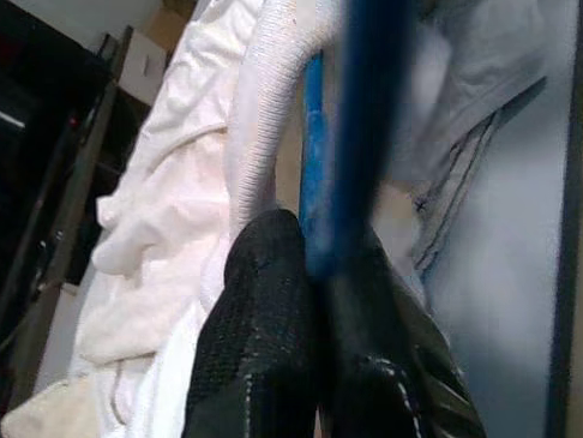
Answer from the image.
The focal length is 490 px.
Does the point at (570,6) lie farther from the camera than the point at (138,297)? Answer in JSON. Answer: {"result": false}
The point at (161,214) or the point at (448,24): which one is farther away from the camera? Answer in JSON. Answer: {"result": "point at (161,214)"}
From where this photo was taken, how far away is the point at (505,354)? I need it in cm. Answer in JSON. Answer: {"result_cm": 23.4}
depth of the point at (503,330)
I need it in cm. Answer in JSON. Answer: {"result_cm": 23.9}
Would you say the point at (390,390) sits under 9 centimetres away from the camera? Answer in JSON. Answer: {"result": true}
